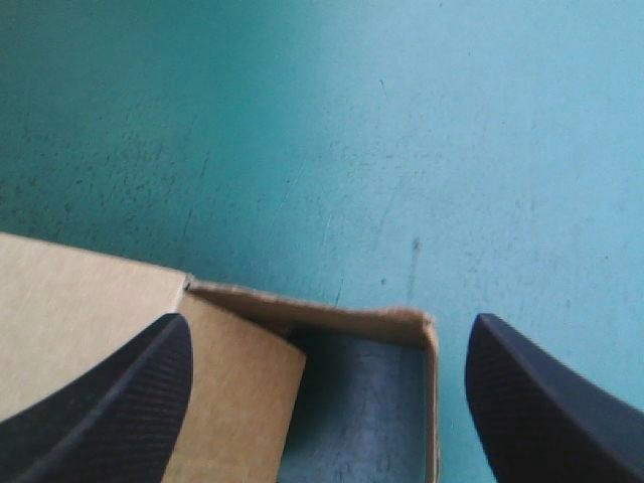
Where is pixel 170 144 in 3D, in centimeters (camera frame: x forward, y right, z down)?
(45.1, -13.6, -6.7)

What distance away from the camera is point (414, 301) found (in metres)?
0.373

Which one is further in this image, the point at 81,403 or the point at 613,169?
the point at 613,169

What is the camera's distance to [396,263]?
15.10 inches

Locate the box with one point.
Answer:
(81, 302)

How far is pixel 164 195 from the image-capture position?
17.17 inches

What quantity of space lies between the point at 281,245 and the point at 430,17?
0.239m

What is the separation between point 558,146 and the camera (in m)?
0.387

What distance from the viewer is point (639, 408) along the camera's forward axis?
0.328 metres

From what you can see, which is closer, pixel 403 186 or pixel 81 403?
pixel 81 403

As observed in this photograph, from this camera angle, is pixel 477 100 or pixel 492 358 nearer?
pixel 492 358

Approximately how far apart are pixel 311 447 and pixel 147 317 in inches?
8.71

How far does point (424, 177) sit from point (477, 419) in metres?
0.299

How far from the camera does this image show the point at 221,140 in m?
0.443

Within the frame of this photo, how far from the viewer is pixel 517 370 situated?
0.307ft

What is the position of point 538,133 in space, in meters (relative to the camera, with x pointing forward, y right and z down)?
(0.393, 0.171, -0.067)

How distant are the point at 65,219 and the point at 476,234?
0.351 meters

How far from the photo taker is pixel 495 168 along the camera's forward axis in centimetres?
39.1
